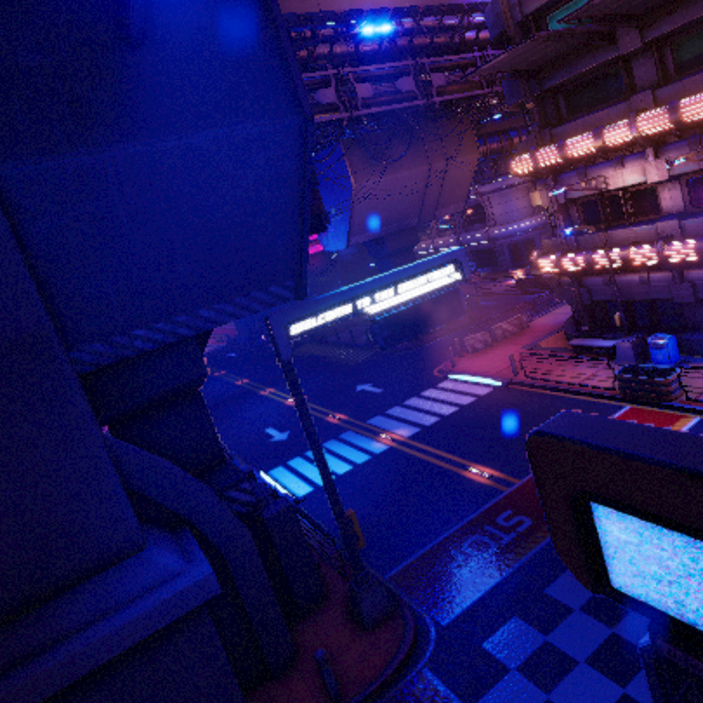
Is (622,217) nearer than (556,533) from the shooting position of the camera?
No

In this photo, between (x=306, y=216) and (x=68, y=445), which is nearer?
(x=68, y=445)

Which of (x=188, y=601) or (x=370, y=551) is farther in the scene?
(x=370, y=551)

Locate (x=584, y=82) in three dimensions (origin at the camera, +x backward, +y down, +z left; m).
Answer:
(-20.57, -10.92, -9.41)

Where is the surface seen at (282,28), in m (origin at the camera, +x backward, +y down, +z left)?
(-9.86, -5.84, 1.21)

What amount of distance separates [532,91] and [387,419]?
15732 mm

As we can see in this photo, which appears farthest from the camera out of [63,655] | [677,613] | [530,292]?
[530,292]

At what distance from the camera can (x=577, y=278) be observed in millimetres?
23661

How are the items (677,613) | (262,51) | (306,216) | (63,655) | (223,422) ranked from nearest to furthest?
1. (677,613)
2. (63,655)
3. (262,51)
4. (306,216)
5. (223,422)

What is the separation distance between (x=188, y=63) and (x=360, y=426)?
18.9m

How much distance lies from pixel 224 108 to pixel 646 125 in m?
15.1

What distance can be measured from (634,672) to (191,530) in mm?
8611

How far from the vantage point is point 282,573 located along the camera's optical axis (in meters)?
14.1

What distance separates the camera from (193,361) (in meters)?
13.2

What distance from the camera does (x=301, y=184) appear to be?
37.3ft

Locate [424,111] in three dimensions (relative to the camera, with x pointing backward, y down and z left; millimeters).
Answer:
(-31125, -14047, -4322)

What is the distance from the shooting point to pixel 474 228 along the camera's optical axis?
5595 centimetres

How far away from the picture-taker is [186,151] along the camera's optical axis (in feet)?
31.5

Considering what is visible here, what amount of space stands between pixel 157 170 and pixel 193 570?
21.5 feet

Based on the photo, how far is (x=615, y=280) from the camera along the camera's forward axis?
20904 millimetres

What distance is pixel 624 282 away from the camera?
2176 centimetres

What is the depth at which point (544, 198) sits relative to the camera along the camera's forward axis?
23567 millimetres

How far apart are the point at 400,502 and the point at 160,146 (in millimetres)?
12828
